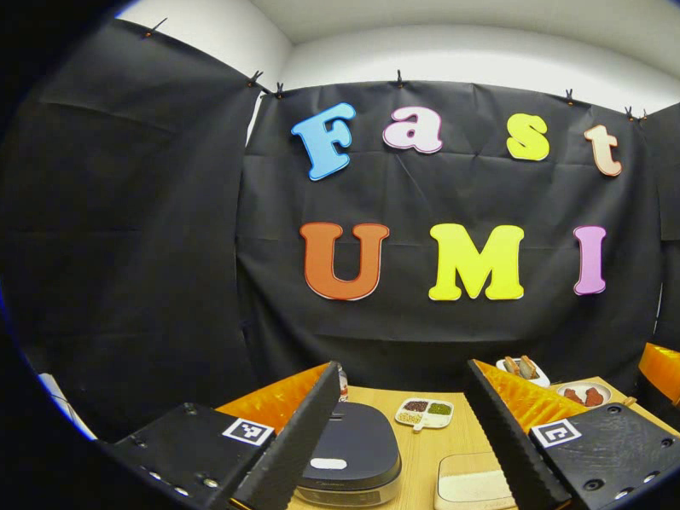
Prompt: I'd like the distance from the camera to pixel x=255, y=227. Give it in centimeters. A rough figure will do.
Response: 101cm

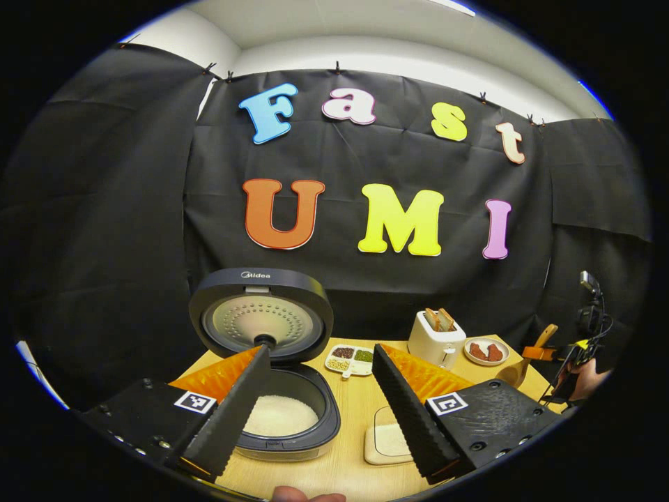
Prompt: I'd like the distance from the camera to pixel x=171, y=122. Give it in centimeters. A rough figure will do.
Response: 55cm

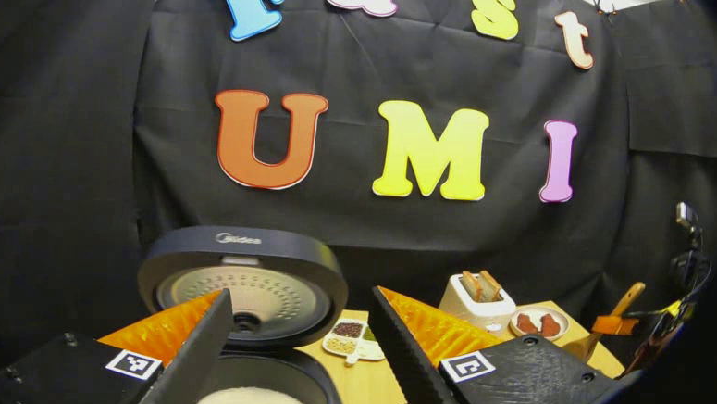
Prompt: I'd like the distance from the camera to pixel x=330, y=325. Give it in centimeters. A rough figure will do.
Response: 34cm

